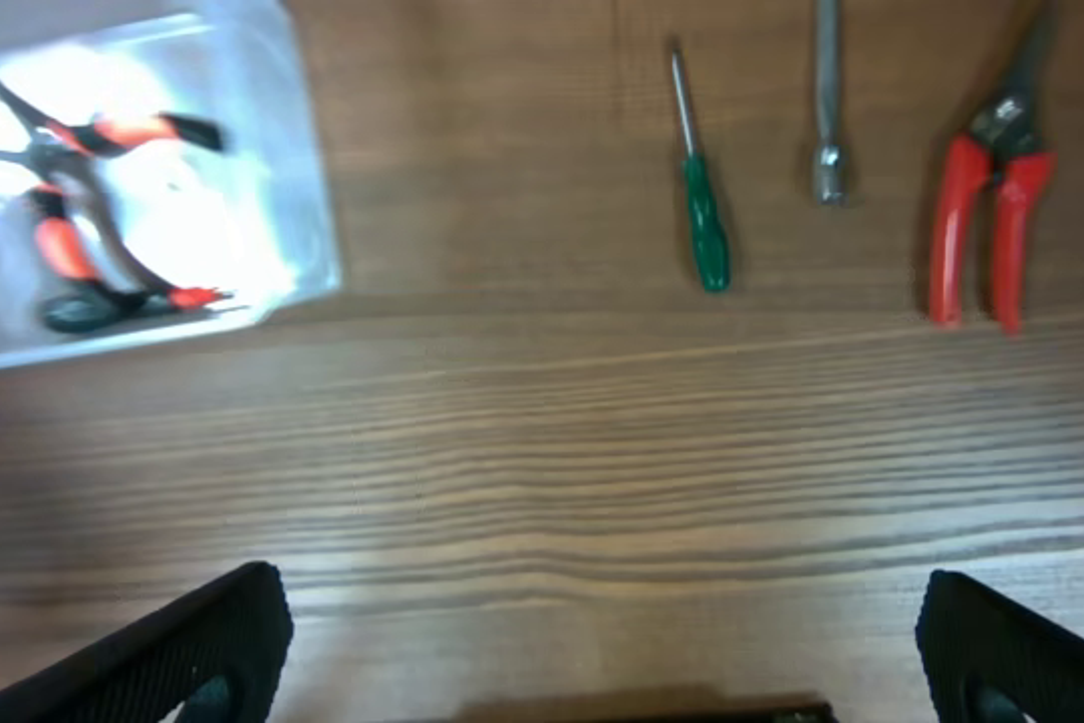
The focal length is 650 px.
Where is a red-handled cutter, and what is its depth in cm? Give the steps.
Location: (998, 157)
Endpoints: (948, 153), (1050, 173)
Size in pixels = √((1050 − 948)² + (173 − 153)²) = 104 px
True size ≈ 5.3 cm
Depth = focal length × true size / size in pixels = 650 × 5.3 / 104 = 33.1 cm
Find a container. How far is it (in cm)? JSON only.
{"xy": [209, 219], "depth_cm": 37.3}
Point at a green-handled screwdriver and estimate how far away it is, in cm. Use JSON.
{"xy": [703, 213], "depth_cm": 34.6}
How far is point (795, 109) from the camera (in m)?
0.351
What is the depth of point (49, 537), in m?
0.405
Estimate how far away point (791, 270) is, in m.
0.363
